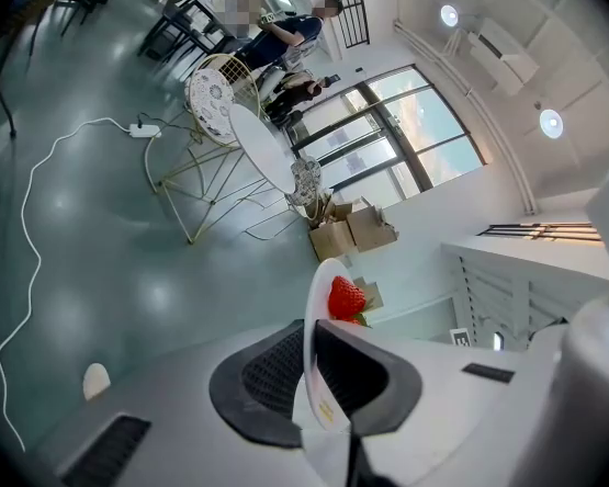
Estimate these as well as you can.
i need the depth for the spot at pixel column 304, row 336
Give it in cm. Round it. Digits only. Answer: 10
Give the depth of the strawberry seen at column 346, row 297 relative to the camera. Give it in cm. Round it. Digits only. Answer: 13
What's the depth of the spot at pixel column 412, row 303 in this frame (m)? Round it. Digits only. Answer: 3.20
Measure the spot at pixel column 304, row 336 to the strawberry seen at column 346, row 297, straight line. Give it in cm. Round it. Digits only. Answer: 5
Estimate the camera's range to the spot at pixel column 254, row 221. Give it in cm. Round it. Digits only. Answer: 153
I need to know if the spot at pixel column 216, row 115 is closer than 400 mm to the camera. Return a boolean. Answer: false
